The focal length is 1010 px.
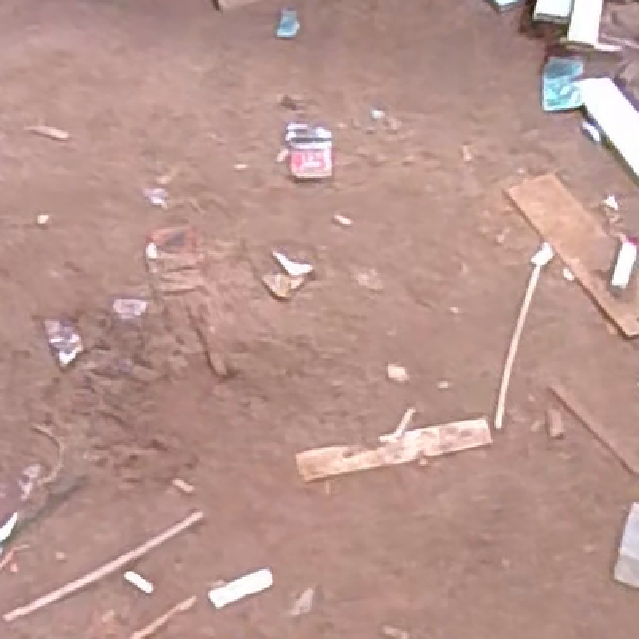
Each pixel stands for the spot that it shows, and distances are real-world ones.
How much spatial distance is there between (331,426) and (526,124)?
737mm

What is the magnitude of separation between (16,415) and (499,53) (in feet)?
3.78

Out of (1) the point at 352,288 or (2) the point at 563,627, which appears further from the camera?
(1) the point at 352,288

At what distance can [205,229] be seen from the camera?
1.81 m

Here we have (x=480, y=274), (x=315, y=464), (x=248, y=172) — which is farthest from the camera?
(x=248, y=172)

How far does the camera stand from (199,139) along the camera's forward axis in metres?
1.95

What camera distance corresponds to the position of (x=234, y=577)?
141.9cm

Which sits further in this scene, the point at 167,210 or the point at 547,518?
the point at 167,210

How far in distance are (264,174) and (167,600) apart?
806 millimetres

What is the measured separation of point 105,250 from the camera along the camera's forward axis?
71.37 inches

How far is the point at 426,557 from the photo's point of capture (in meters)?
1.42

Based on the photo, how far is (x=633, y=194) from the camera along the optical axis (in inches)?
71.51

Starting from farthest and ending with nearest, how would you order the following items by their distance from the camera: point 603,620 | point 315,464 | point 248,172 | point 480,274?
point 248,172 → point 480,274 → point 315,464 → point 603,620

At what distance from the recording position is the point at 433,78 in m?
1.98

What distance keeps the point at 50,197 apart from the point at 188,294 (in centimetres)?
38.8

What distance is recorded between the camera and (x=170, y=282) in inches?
68.34

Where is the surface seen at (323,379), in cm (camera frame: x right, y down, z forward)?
(0.7, 9.4, 161.1)

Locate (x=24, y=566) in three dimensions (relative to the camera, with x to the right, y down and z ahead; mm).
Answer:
(-422, 353, 1476)

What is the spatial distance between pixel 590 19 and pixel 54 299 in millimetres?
1185

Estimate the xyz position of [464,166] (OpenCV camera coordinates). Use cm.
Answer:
(26.9, -28.4, 184.7)

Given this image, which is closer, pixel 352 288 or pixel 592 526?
pixel 592 526

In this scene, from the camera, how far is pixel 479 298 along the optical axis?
1667 mm

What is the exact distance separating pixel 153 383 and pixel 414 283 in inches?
18.18
